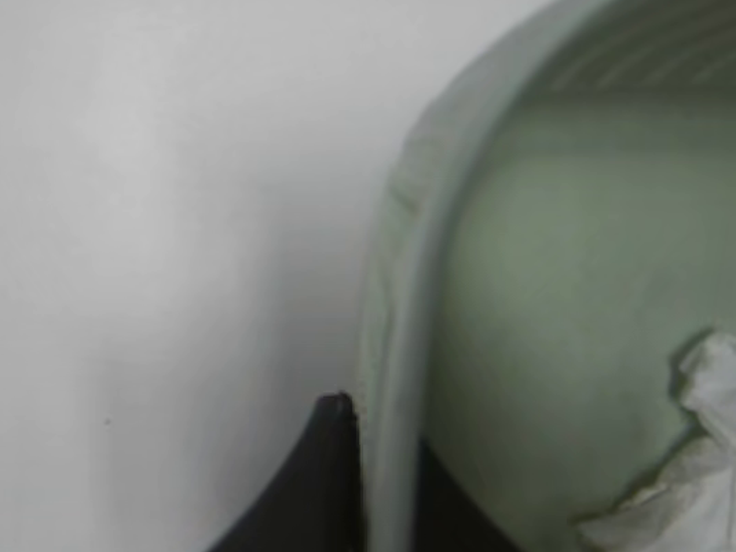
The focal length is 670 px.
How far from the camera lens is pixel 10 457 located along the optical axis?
0.199 metres

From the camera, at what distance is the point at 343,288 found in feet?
0.688

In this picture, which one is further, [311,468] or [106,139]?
[106,139]

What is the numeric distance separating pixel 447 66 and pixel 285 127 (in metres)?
0.053

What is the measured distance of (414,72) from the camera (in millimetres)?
205

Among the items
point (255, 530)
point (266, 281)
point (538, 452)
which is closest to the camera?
point (255, 530)

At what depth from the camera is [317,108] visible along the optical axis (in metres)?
0.202

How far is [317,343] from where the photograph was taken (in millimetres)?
211

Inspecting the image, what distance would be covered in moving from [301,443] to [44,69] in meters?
0.146

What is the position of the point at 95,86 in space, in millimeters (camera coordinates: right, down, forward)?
(-77, -54, 191)

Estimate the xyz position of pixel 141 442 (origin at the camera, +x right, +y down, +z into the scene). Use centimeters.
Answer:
(-6.9, 5.1, 20.5)

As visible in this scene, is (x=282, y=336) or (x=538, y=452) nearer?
(x=538, y=452)

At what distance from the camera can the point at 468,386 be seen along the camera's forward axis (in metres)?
0.179

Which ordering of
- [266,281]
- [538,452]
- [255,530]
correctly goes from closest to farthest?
[255,530], [538,452], [266,281]

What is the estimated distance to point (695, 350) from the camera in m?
0.185

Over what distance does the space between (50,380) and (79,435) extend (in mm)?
19

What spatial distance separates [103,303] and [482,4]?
14.4 cm

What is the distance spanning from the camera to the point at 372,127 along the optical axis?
0.674ft

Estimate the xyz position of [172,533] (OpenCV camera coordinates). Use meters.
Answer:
(-0.061, 0.080, 0.210)

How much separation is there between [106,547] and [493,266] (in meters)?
0.144

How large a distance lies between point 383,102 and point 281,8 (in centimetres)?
4.0

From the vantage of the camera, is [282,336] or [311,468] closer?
[311,468]

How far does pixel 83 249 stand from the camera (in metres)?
0.195
